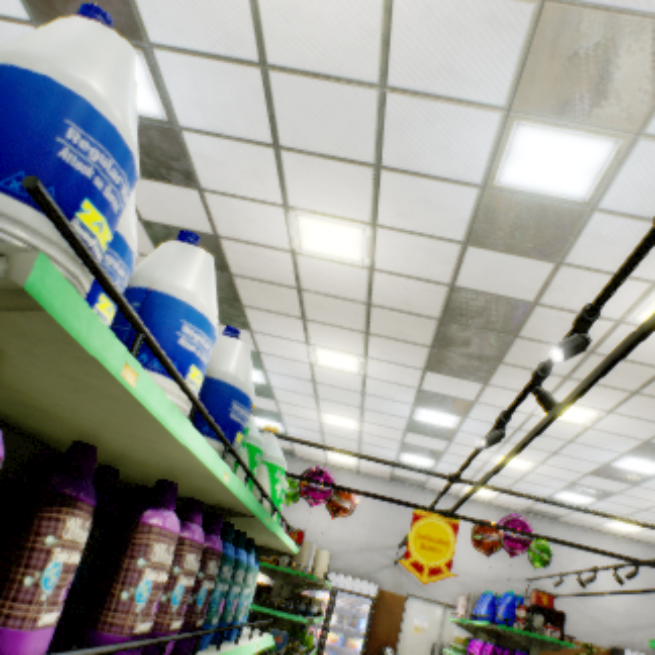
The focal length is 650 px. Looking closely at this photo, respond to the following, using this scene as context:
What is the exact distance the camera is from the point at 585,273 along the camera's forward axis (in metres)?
6.07

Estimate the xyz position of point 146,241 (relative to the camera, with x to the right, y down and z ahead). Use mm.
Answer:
(-2163, -1027, 7862)

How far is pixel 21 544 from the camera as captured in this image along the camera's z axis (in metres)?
1.36

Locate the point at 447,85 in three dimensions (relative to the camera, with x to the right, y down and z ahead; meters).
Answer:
(0.83, -1.65, 4.44)

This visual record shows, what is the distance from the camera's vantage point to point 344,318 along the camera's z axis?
843 centimetres

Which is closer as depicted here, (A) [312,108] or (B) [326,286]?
(A) [312,108]

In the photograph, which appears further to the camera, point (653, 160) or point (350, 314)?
point (350, 314)

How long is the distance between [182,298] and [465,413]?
9.48 m

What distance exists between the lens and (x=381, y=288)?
7.40 m

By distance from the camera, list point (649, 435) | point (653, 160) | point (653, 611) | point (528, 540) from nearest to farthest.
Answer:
point (653, 160)
point (649, 435)
point (528, 540)
point (653, 611)

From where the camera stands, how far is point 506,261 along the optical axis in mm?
6234

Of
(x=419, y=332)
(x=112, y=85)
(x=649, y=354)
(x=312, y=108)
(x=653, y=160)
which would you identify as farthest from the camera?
(x=419, y=332)

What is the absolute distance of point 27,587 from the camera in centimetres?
134

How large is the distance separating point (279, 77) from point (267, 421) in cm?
1082

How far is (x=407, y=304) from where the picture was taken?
760 cm

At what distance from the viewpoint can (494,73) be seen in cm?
425

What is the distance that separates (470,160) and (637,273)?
2.06m

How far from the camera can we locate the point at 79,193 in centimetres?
104

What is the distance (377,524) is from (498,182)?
44.1 feet

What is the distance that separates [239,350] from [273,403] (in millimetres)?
10833

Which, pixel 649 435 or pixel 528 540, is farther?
pixel 528 540

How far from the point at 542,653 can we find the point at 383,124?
1522 centimetres

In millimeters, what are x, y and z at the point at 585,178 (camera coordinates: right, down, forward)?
(1973, -1131, 4910)
